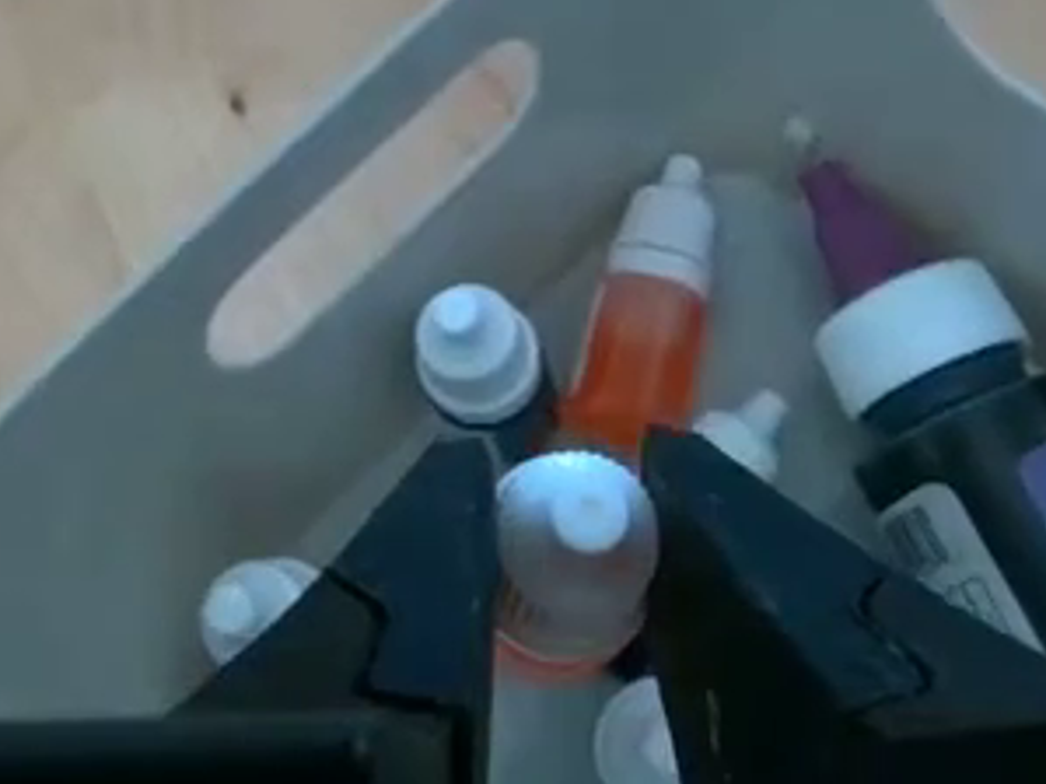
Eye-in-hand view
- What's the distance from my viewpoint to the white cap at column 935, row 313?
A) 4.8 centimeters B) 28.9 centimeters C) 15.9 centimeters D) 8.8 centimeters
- C)
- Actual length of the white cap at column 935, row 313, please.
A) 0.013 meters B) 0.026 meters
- B)
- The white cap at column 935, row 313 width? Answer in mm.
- 14 millimeters
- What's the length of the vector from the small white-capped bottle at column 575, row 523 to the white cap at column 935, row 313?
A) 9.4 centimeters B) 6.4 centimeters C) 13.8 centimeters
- A)
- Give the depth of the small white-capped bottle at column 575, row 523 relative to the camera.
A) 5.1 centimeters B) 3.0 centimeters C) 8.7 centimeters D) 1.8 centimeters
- C)
